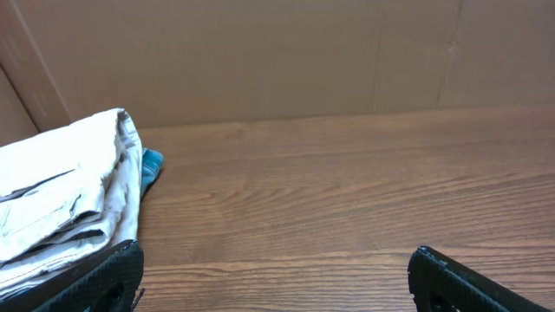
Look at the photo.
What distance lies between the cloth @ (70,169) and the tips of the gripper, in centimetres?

~31.3 centimeters

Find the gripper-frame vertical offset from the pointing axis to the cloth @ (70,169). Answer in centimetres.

down by 7.6 centimeters

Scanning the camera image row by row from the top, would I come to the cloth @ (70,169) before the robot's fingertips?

yes

